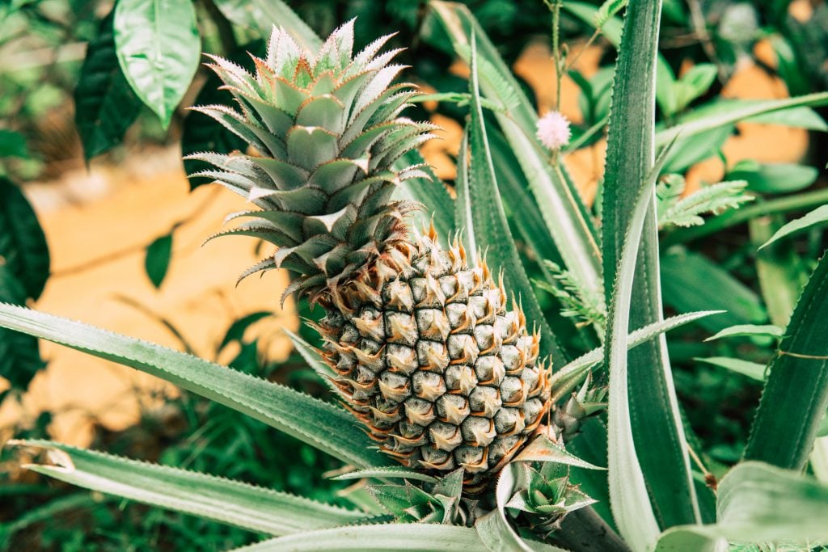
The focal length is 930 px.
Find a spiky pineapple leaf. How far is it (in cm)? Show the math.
Location: (188, 491)
Opposite edges: (10, 442), (363, 519)
Apparent size = √((363 - 10)² + (519 - 442)²) = 361 px
True size ≈ 22.7 cm
Distance from the camera = focal length × true size / apparent size = 930 × 22.7 / 361 = 58.5 cm
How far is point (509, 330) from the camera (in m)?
0.57
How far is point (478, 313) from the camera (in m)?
0.55
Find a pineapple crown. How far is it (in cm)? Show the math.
Location: (317, 157)
Opposite edges: (310, 52), (324, 298)
Apparent size = √((324 - 310)² + (298 - 52)²) = 246 px
True size ≈ 14.1 cm
Distance from the camera = focal length × true size / apparent size = 930 × 14.1 / 246 = 53.3 cm
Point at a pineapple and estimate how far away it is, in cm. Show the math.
Location: (373, 259)
Opposite edges: (270, 40), (495, 471)
Apparent size = √((495 - 270)² + (471 - 40)²) = 486 px
True size ≈ 28.3 cm
Distance from the camera = focal length × true size / apparent size = 930 × 28.3 / 486 = 54.2 cm
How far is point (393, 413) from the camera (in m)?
0.55
